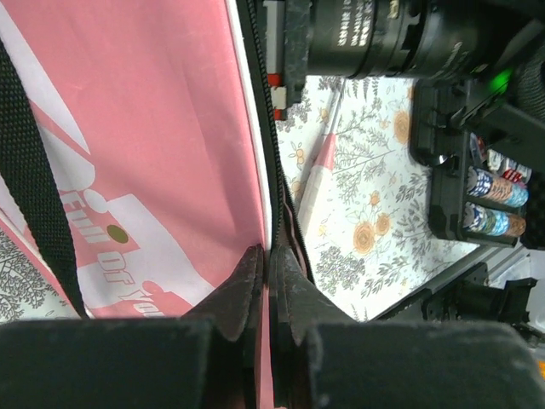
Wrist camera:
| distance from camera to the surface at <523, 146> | 18.3cm |
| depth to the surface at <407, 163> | 52.1cm |
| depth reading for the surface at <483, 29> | 17.2cm |
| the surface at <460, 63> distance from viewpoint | 18.4cm |
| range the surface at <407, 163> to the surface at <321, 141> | 16.9cm |
